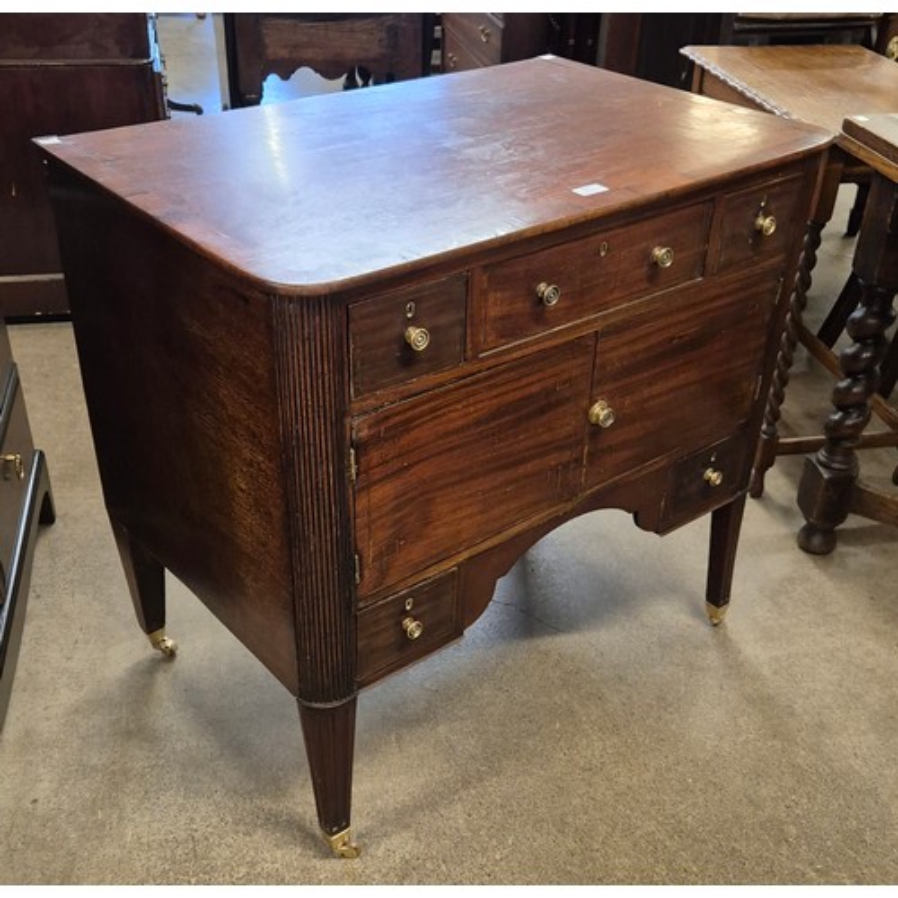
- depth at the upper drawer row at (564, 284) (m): 2.14
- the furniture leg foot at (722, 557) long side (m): 0.22
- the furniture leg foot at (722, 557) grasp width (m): 0.05
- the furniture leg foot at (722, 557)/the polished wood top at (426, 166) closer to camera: polished wood top
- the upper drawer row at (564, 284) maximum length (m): 0.60
